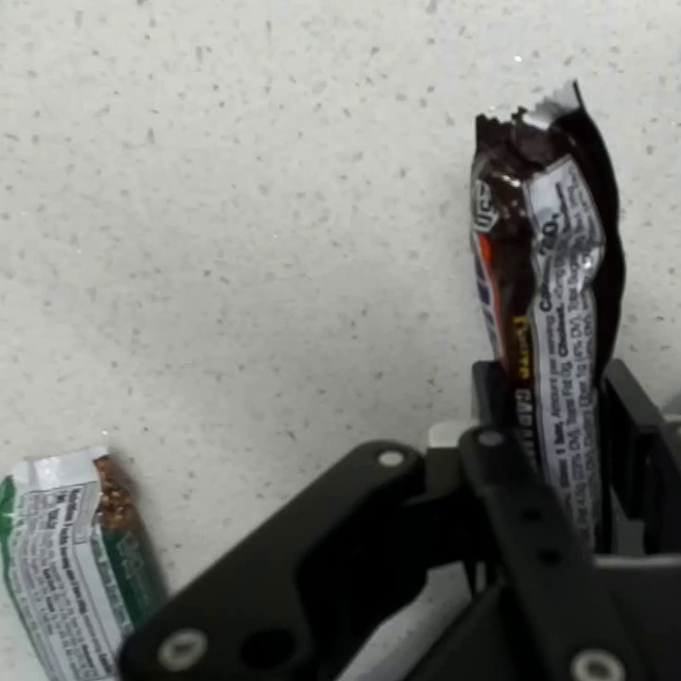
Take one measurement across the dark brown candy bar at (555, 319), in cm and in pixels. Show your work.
Physical span ≈ 2.8 cm
Edge pixels: (487, 326), (618, 313)
Apparent span = sqrt((618 - 487)^2 + (326 - 313)^2) = 132 px
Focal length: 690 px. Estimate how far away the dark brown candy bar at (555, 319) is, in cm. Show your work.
Depth = focal length * physical span / apparent span = 690 * 2.8 / 132 = 14.6 cm
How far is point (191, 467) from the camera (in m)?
0.239
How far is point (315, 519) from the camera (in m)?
0.104
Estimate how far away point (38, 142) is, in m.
0.211
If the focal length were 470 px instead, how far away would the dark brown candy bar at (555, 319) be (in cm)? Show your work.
Depth = focal length * physical span / apparent span = 470 * 2.8 / 132 = 10.0 cm
